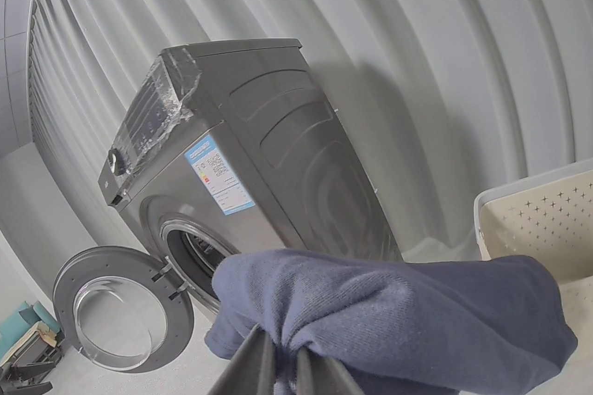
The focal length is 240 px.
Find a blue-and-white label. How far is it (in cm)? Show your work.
Location: (206, 158)
Edges: (196, 143), (240, 210)
Span in pixels = √((240 − 196)² + (210 − 143)²) = 80 px
Actual span ≈ 10.9 cm
Distance = focal length × actual span / span in pixels = 240 × 10.9 / 80 = 32.7 cm
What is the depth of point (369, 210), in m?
0.57
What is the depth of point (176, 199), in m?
0.41
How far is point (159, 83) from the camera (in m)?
0.27
